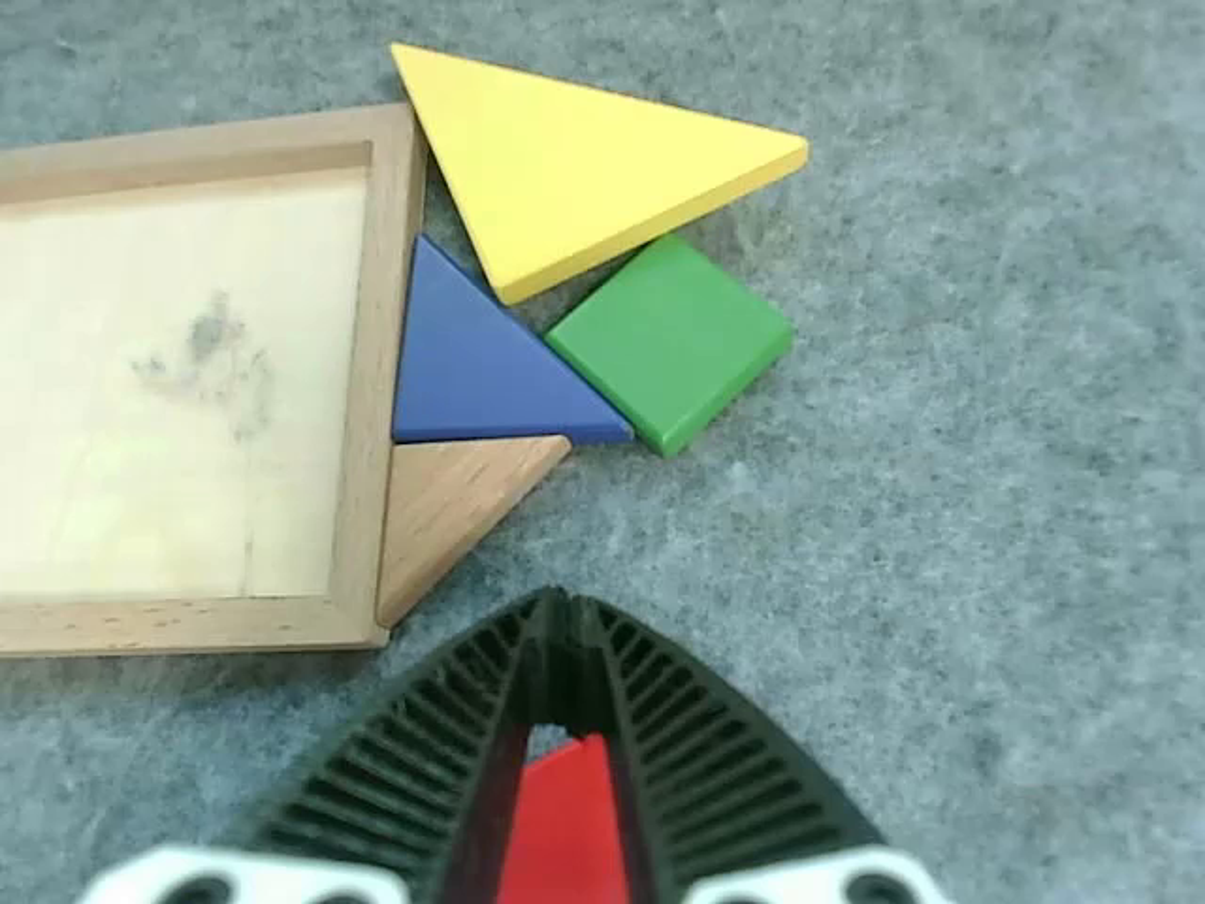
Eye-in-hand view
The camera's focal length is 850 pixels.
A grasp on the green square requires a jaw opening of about 34 mm.
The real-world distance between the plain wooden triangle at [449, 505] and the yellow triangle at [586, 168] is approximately 73 mm.
